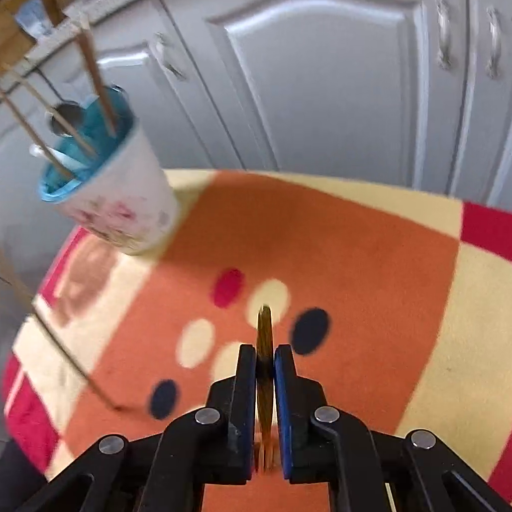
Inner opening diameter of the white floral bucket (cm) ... 11.2 cm
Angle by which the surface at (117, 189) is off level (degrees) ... 83°
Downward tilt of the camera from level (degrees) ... 53°
